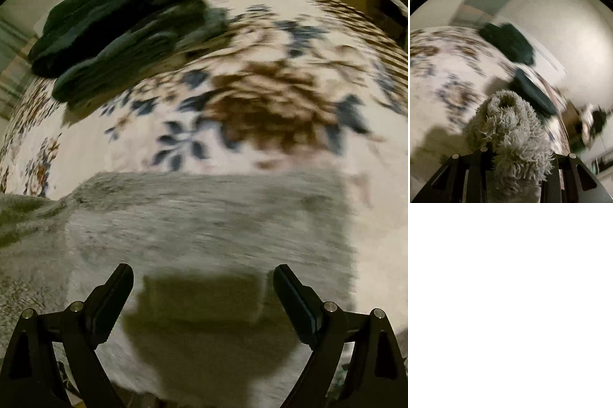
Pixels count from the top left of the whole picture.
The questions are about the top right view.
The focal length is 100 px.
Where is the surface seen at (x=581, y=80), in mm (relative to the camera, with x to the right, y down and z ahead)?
(1795, -585, 1976)

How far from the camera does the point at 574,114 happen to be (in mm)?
1931

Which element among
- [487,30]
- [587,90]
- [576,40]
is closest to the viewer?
[487,30]

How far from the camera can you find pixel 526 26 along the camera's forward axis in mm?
1524

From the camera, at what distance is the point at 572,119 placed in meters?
1.956

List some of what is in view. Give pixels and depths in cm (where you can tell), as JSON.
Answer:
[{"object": "pale wall", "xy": [575, 47], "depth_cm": 157.6}, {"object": "blanket", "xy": [426, 78]}, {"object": "grey pants", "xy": [512, 125]}]

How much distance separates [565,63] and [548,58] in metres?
0.430

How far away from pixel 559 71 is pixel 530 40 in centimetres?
95.3

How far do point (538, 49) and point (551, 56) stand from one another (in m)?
0.341

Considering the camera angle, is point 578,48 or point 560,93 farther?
point 560,93

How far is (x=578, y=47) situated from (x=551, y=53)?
73.1 cm

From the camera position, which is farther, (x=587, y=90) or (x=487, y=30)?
(x=587, y=90)

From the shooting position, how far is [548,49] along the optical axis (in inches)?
69.20

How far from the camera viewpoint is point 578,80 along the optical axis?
6.600 ft

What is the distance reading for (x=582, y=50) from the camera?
1.566 m

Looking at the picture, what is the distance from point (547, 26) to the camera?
1.457 meters

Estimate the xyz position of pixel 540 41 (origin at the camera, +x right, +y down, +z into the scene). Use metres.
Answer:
(0.586, -1.261, 1.682)

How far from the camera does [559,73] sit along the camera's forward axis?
6.632 ft
